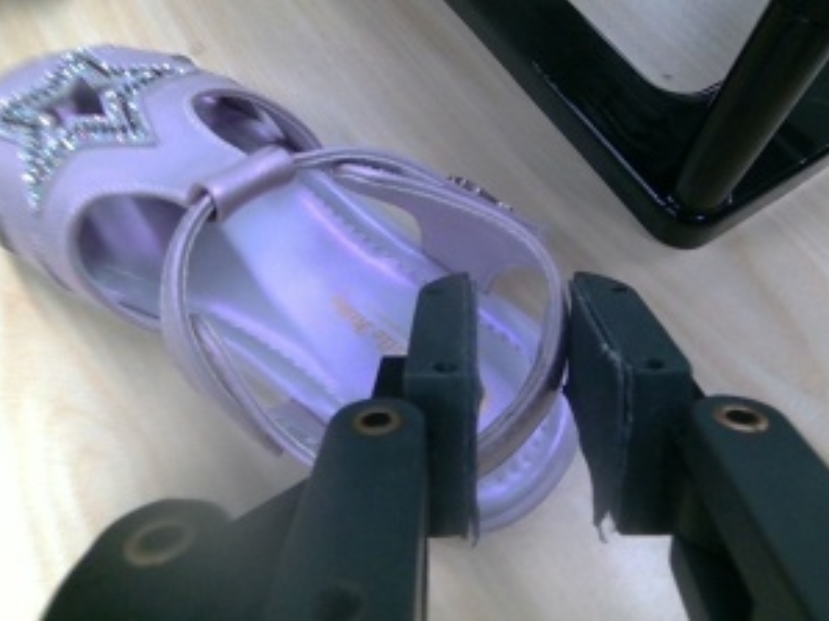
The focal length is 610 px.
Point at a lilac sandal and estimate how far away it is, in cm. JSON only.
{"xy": [156, 184], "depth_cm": 11.2}
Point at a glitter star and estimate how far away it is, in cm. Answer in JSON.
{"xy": [79, 112], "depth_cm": 13.0}
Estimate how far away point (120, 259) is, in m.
0.13
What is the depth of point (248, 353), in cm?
12.6
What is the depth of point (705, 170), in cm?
15.5
